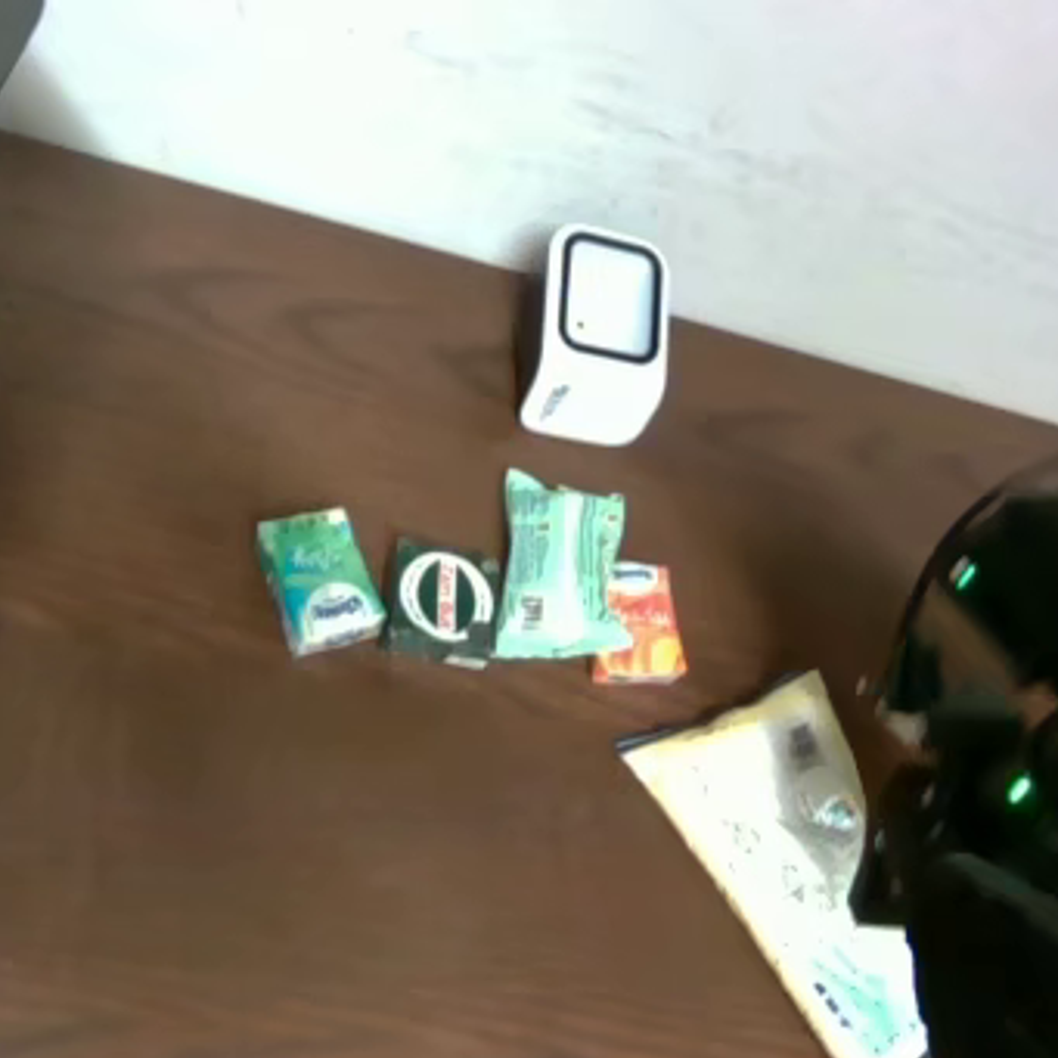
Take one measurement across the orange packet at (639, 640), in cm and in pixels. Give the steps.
Real size ≈ 7.1 cm
Edges: (639, 566), (639, 681)
Size in the image = 681 - 566 = 115 px
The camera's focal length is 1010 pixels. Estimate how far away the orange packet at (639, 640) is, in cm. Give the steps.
Depth = focal length * real size / size in the image = 1010 * 7.1 / 115 = 62.4 cm
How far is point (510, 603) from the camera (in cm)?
58.4
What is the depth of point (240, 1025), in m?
0.464
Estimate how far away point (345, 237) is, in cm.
71.9
